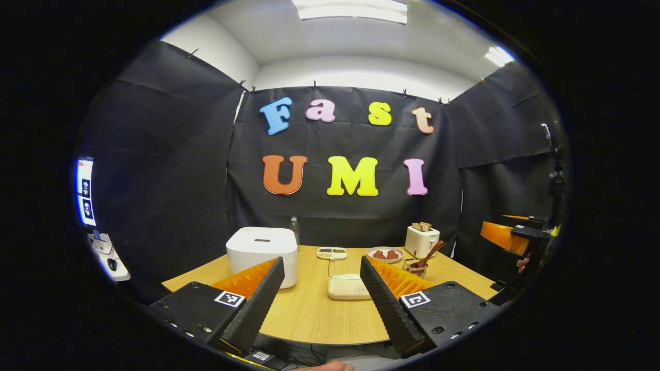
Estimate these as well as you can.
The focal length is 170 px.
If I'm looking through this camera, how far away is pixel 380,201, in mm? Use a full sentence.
Pixel 380,201 appears at a camera distance of 1026 millimeters.

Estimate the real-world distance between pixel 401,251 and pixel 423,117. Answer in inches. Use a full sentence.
The distance from pixel 401,251 to pixel 423,117 is 43.7 inches.

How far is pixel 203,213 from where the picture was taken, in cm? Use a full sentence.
The range from the camera to pixel 203,213 is 77.0 centimeters.

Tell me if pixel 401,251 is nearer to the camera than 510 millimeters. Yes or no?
no

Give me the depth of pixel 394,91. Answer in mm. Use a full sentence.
From where the picture was taken, pixel 394,91 is about 1157 millimeters away.

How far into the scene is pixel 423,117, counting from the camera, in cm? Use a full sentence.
From the viewpoint of this photo, pixel 423,117 is 104.1 centimeters away.

